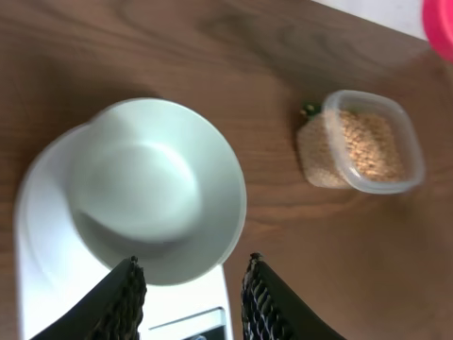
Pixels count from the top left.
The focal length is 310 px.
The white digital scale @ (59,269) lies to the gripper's left.
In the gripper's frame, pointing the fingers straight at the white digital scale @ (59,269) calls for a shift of 3.4 inches left and 2.7 inches down.
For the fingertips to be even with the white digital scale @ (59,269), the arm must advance 2.9 inches.
